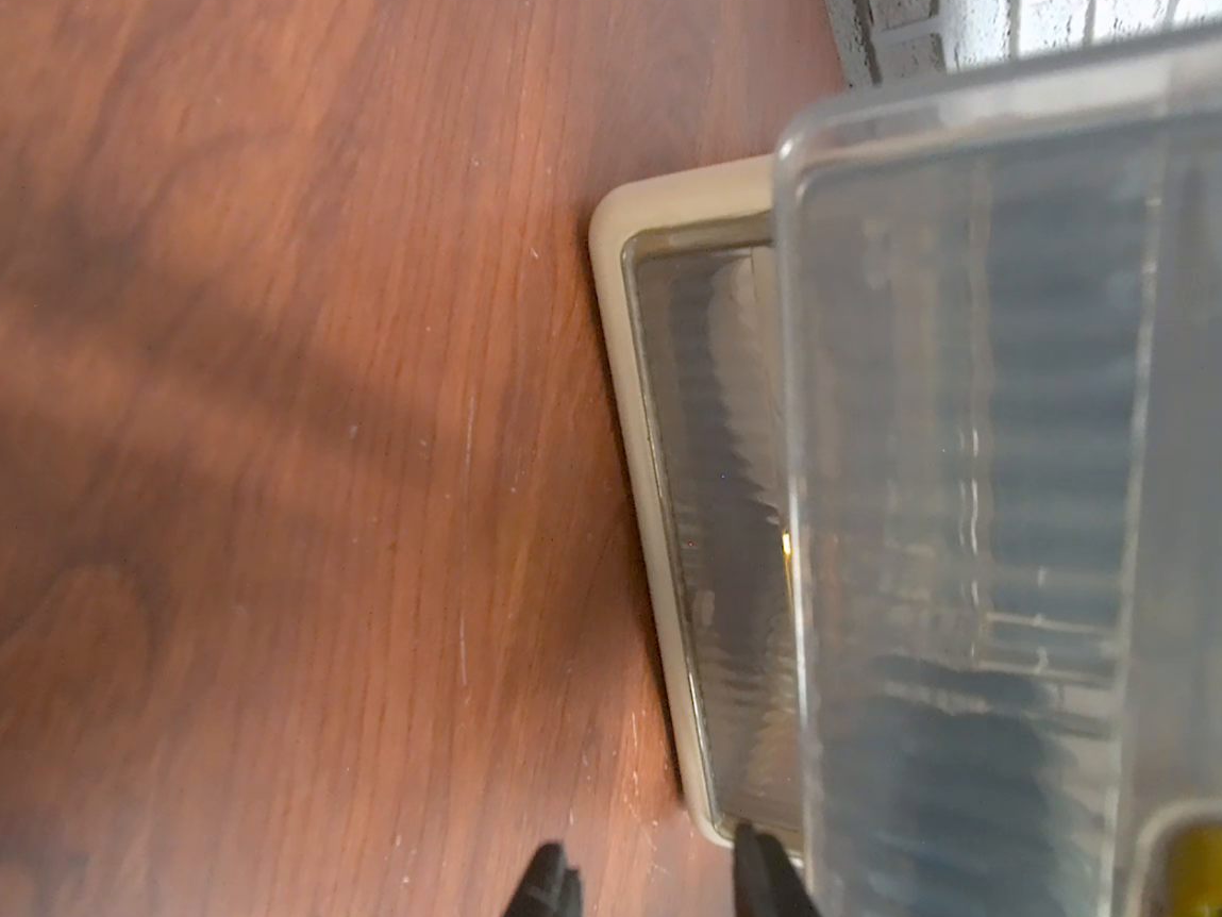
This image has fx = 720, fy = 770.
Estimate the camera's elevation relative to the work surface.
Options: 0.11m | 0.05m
0.11m
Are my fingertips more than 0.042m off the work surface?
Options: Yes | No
Yes
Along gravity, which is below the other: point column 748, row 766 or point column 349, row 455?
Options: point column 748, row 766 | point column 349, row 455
point column 349, row 455
